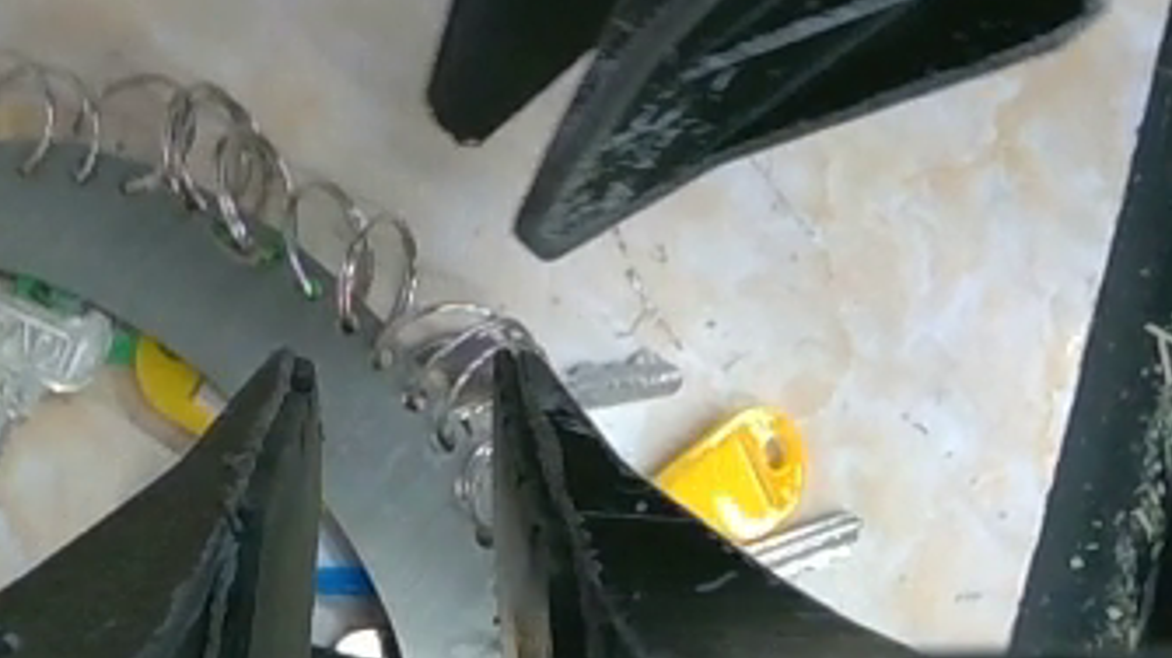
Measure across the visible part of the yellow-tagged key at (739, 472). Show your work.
Real size: about 1.9 cm
Edges: (712, 435), (777, 522)
Size in the image = sqrt((777 - 712)^2 + (522 - 435)^2) = 109 px
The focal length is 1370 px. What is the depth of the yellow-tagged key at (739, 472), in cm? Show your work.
Distance = focal length * real size / size in the image = 1370 * 1.9 / 109 = 23.9 cm
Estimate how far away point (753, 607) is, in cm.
8.3
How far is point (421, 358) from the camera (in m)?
0.231
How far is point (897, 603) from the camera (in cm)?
24.8
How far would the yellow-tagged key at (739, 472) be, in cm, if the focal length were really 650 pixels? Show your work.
Distance = focal length * real size / size in the image = 650 * 1.9 / 109 = 11.3 cm
